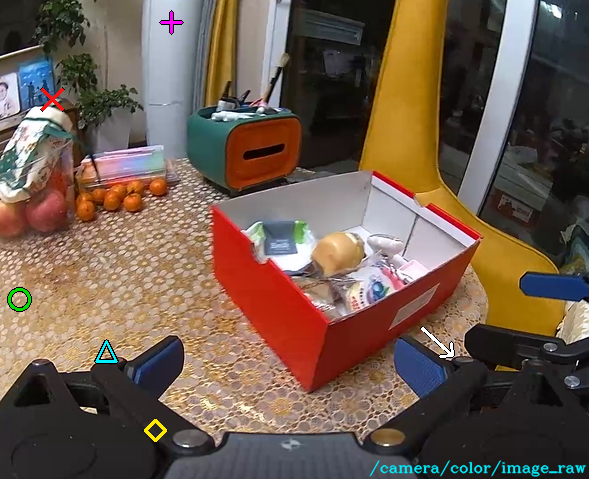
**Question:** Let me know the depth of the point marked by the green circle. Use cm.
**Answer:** 34.5 cm

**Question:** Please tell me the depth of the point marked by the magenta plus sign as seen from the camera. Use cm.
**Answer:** 131.7 cm

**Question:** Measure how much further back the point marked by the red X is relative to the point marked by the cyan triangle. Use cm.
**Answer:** 101.9 cm

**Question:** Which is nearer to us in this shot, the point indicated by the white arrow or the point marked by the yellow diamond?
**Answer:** the point marked by the yellow diamond

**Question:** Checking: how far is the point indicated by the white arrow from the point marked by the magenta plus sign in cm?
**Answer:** 173.0 cm

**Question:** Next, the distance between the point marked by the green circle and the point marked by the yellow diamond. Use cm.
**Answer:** 45.6 cm

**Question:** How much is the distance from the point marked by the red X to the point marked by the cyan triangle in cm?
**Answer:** 172.2 cm

